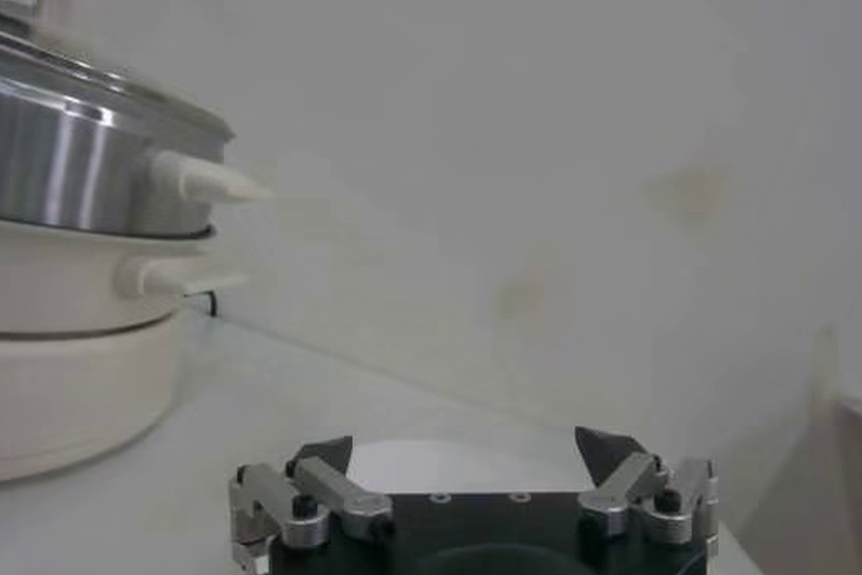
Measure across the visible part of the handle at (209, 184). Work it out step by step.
Actual span: about 6.3 cm
Edge pixels: (151, 169), (262, 198)
Apparent span = sqrt((262 - 151)^2 + (198 - 169)^2) = 115 px
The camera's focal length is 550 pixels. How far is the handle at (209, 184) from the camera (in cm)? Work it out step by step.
Depth = focal length * actual span / apparent span = 550 * 6.3 / 115 = 30.1 cm
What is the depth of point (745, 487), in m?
0.670
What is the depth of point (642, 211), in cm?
63.7
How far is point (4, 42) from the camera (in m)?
0.235
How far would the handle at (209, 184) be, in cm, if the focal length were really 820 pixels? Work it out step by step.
Depth = focal length * actual span / apparent span = 820 * 6.3 / 115 = 44.9 cm
